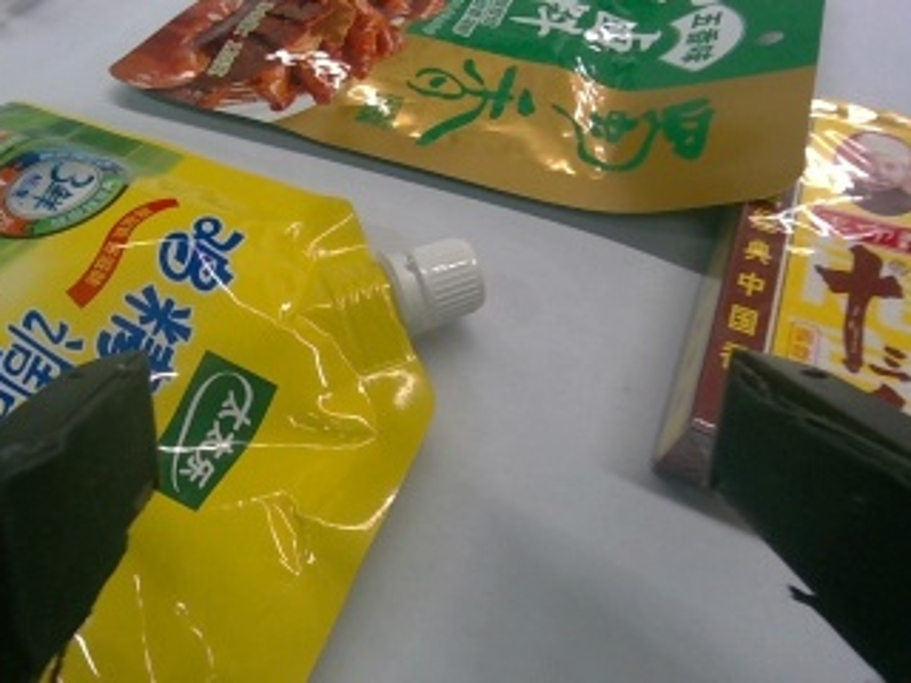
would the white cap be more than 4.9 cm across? no
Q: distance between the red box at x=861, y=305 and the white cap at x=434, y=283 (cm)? 9.6 cm
